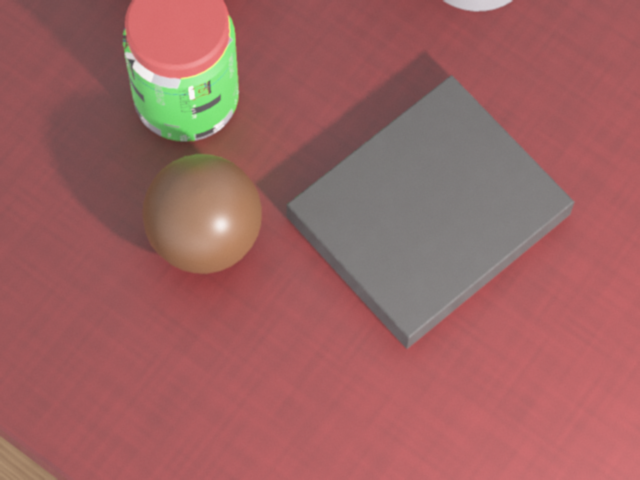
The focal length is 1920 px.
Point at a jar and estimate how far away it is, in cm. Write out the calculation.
Pixel: (181, 66)
Edge pixels: (128, 70), (236, 70)
Size in the image = 236 − 128 = 108 px
Physical size ≈ 6.1 cm
Distance from the camera = focal length × physical size / size in the image = 1920 × 6.1 / 108 = 108.4 cm
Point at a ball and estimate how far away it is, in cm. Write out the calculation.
Pixel: (202, 213)
Edge pixels: (201, 154), (201, 272)
Size in the image = 272 − 154 = 118 px
Physical size ≈ 6.5 cm
Distance from the camera = focal length × physical size / size in the image = 1920 × 6.5 / 118 = 105.8 cm
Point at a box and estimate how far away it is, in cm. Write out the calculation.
Pixel: (429, 210)
Edge pixels: (343, 279), (513, 139)
Size in the image = √((513 − 343)² + (279 − 139)²) = 220 px
Physical size ≈ 12.8 cm
Distance from the camera = focal length × physical size / size in the image = 1920 × 12.8 / 220 = 111.7 cm
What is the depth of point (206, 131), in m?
1.118
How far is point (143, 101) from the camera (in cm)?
109.4
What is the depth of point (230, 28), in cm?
106.8
